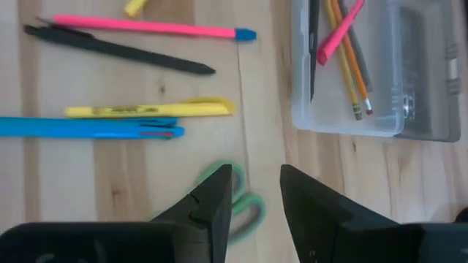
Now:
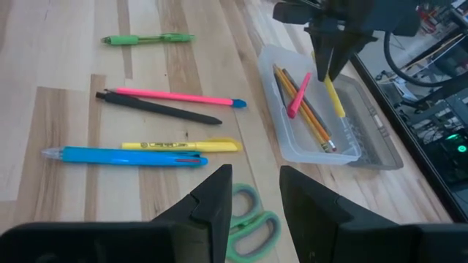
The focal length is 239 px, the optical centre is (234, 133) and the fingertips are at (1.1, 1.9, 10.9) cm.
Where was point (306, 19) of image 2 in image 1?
out of view
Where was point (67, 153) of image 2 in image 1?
out of view
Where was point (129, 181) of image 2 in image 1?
[80, 158]
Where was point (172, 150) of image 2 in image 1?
[137, 116]
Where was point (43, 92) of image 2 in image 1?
out of view
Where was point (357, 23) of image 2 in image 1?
out of view
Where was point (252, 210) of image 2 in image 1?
[236, 193]
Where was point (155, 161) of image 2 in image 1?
[114, 133]
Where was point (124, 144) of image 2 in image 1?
[70, 110]
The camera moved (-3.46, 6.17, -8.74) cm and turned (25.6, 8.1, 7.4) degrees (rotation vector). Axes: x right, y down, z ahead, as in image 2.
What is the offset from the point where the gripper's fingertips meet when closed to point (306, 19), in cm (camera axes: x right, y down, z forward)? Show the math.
In image 1: out of view, so can't triangulate
Depth by eye: about 28.7 cm
Right of the camera = (x - centre x) * depth / focal length = (306 - 234) * 28.7 / 239 = 8.6 cm
Down from the camera = (y - centre y) * depth / focal length = (19 - 133) * 28.7 / 239 = -13.7 cm
From the fingertips = (right, down, depth) - fingertips = (8.6, -13.7, 28.7) - (1.1, 1.9, 10.9) = (7.5, -15.6, 17.8) cm
Between the fingers? no
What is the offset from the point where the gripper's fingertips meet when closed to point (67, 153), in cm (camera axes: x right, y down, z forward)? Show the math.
In image 1: out of view, so can't triangulate
Depth by eye: about 19.9 cm
Right of the camera: about -14.1 cm
Down from the camera: about 1.8 cm
From the fingertips = (right, down, depth) - fingertips = (-14.1, 1.8, 19.9) - (1.1, 1.9, 10.9) = (-15.2, -0.1, 9.0) cm
Between the fingers? no
